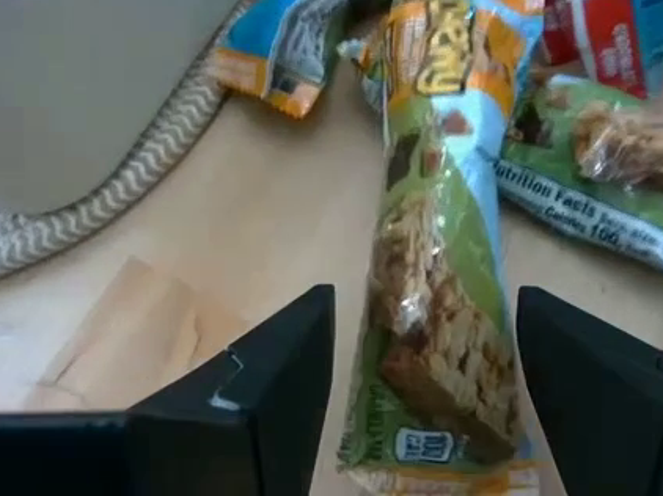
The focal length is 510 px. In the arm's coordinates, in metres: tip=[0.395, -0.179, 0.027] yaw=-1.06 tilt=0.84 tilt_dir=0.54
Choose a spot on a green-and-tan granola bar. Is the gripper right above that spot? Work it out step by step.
Green-and-tan granola bar: at (442, 245)
Going straight down, the gripper lands at: (426, 306)
Error right in the image ≈ 0.003 m
Error up in the image ≈ 0.007 m
Image right, in the arm's axes = (cos(yaw), sin(yaw)) = (cos(-1.06), sin(-1.06)) = (0.489, -0.872)
Image up, in the arm's axes = (-sin(yaw), cos(yaw)) = (0.872, 0.489)
Move = error right * image right + error up * image up = 0.003 * (0.489, -0.872) + 0.007 * (0.872, 0.489) = (0.008, 0.001) m
Target = tip + move = (0.395, -0.179) + (0.008, 0.001) = (0.403, -0.178) m
Distance to move = sqrt(0.008^2 + 0.001^2) = 0.008 m
Lined up (within 0.02 m)? 0.008 < 0.02, so yes
